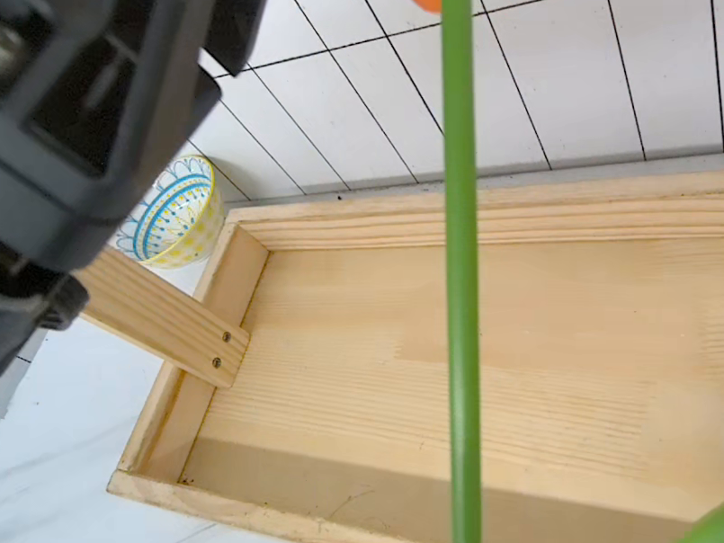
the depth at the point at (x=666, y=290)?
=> 35.8 cm
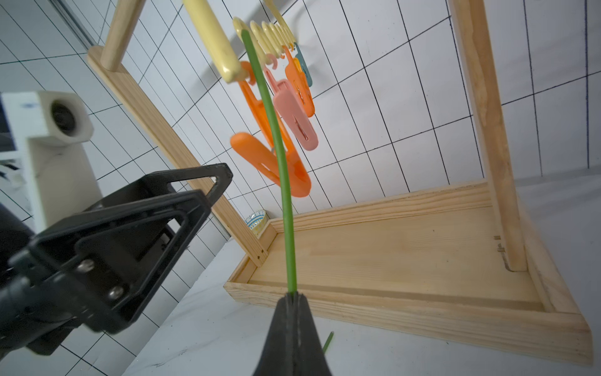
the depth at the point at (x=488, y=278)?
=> 28.8 cm
